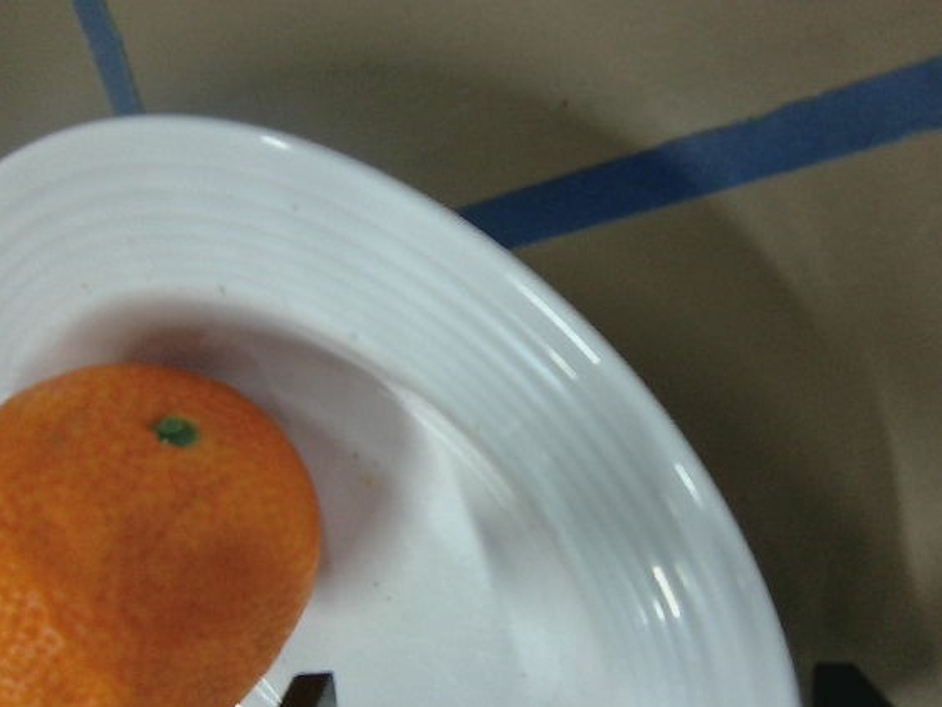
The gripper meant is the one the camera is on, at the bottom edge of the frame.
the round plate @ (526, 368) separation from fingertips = 0.08 metres
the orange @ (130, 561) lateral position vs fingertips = 0.07 metres to the left
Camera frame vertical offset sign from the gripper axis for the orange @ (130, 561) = up
